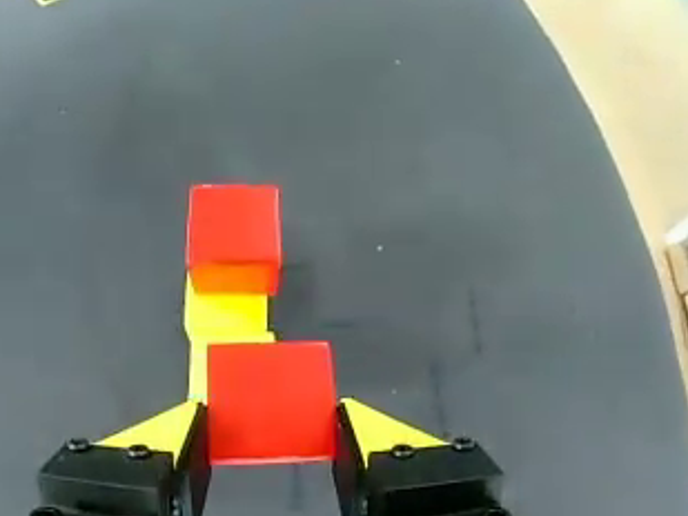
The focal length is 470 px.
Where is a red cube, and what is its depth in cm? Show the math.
Position in the image: (270, 390)
Edge pixels: (208, 403), (335, 403)
Size in the image = 335 - 208 = 127 px
True size ≈ 3.0 cm
Depth = focal length × true size / size in the image = 470 × 3.0 / 127 = 11.1 cm
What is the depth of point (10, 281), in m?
0.258
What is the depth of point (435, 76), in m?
0.365
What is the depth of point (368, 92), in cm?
34.9
